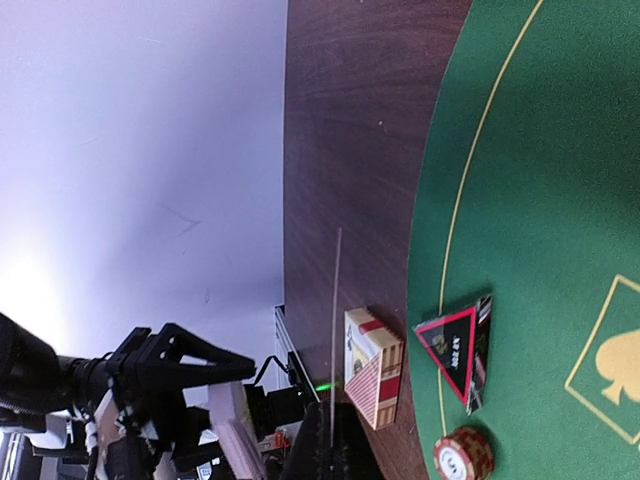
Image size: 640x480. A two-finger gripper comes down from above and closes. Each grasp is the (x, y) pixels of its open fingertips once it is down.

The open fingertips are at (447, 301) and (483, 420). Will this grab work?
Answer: Yes

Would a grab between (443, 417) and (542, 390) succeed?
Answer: No

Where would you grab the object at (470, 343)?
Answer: [[451, 297], [480, 421]]

